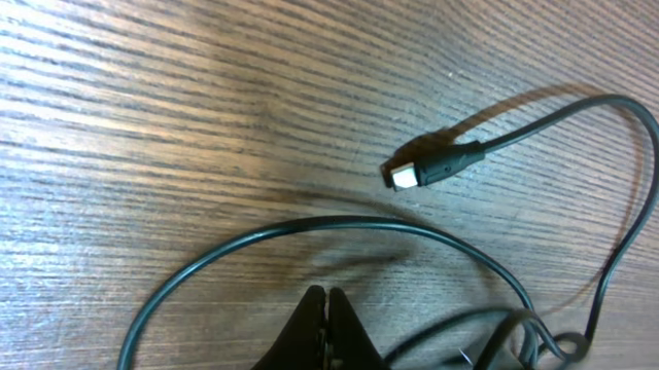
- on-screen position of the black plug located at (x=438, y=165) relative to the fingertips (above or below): above
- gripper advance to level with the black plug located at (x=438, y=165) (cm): 2.1
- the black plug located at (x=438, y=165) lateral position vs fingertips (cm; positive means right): 3.3
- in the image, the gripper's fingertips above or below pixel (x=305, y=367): above
